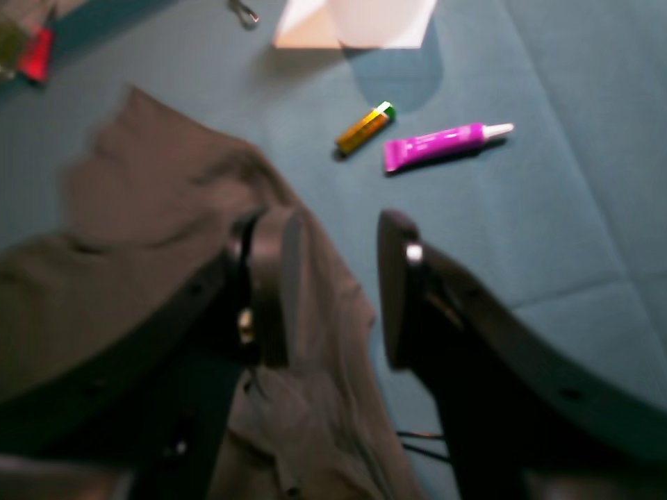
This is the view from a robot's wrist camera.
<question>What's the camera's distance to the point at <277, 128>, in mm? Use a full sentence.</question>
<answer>Seen from the camera, the point at <277, 128> lies at a depth of 313 millimetres.</answer>
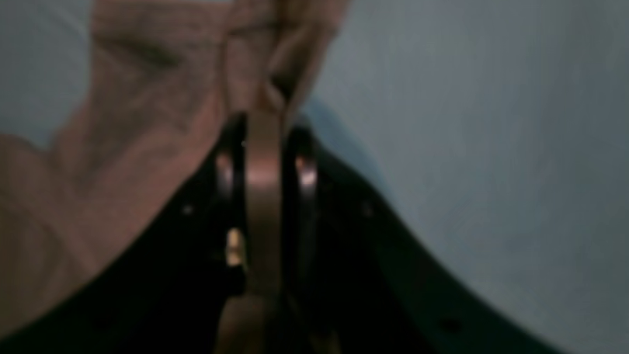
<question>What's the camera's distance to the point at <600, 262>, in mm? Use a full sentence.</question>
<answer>Seen from the camera, the point at <600, 262> lies at a depth of 130 millimetres.</answer>
